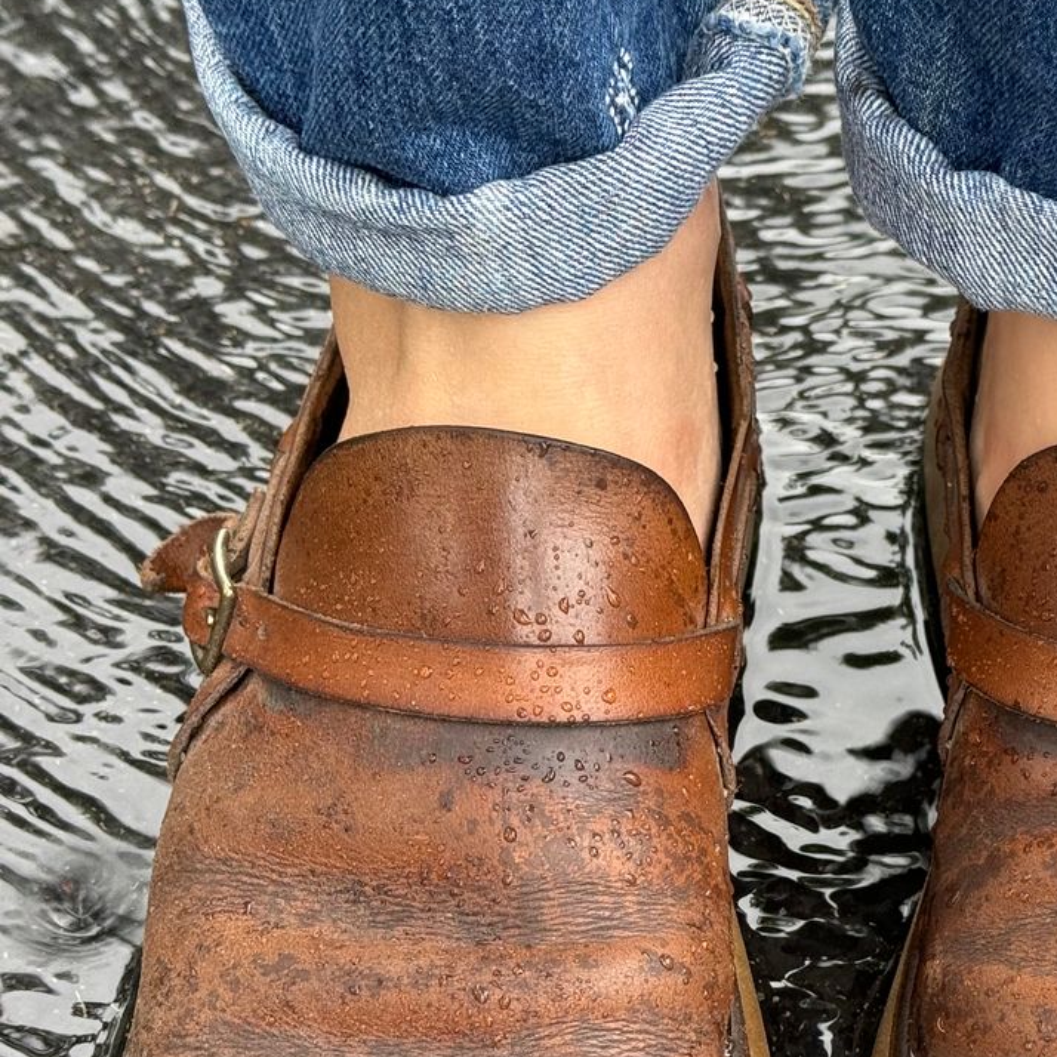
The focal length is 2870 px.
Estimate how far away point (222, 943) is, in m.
0.463
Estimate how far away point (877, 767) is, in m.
0.567
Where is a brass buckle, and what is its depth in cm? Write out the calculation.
Pixel: (219, 604)
Edges: (207, 675), (228, 524)
Size in pixels = sqrt((228 - 207)^2 + (675 - 524)^2) = 152 px
Actual size: about 2.6 cm
Depth = focal length * actual size / size in pixels = 2870 * 2.6 / 152 = 49.1 cm
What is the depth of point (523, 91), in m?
0.420
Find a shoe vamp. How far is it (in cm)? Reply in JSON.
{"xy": [437, 1054], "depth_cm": 44.9}
